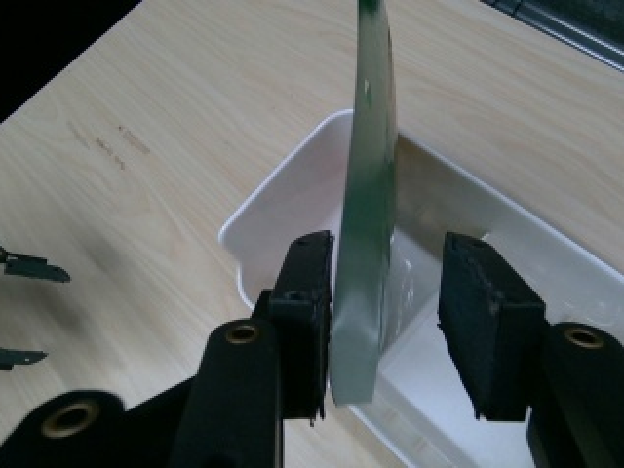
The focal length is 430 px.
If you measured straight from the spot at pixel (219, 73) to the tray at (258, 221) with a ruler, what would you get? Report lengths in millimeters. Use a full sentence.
The actual distance between the spot at pixel (219, 73) and the tray at (258, 221) is close to 221 millimeters.
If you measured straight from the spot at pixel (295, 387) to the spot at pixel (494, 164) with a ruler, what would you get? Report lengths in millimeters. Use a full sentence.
The actual distance between the spot at pixel (295, 387) and the spot at pixel (494, 164) is close to 304 millimeters.
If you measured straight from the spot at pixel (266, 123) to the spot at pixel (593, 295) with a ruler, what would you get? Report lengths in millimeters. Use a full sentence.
The actual distance between the spot at pixel (266, 123) and the spot at pixel (593, 295) is close to 293 millimeters.
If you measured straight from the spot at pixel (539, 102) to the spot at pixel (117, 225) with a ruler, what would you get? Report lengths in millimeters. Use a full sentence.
The actual distance between the spot at pixel (539, 102) and the spot at pixel (117, 225) is close to 380 millimeters.
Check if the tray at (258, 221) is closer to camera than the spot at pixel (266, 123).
yes
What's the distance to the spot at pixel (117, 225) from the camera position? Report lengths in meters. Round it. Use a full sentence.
In this image, the depth of the spot at pixel (117, 225) is roughly 0.39 meters.
